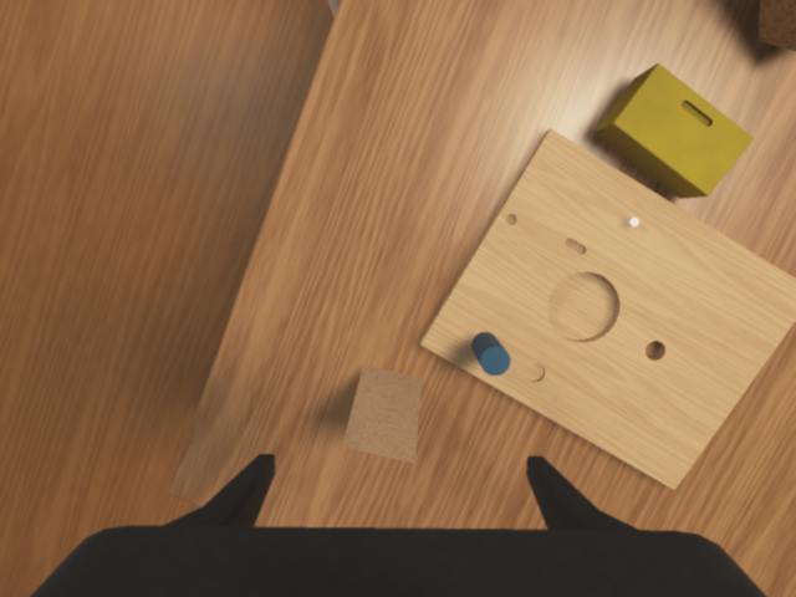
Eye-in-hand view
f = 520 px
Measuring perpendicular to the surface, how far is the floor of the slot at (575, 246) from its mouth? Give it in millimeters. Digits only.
4
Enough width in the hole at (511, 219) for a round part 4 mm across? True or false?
True
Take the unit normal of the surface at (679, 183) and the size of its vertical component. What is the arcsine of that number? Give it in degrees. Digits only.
1
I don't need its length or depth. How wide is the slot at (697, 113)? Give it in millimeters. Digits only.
5
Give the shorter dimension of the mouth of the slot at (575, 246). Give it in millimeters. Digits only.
6
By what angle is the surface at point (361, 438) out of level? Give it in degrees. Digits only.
71
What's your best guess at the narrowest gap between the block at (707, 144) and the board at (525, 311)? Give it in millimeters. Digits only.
8
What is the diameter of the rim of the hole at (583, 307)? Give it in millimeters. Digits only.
49
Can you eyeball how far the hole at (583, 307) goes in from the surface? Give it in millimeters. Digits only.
9
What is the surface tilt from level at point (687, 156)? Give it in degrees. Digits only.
0
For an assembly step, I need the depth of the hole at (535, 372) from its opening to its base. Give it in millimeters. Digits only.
3
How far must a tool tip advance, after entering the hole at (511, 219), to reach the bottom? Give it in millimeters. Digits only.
4
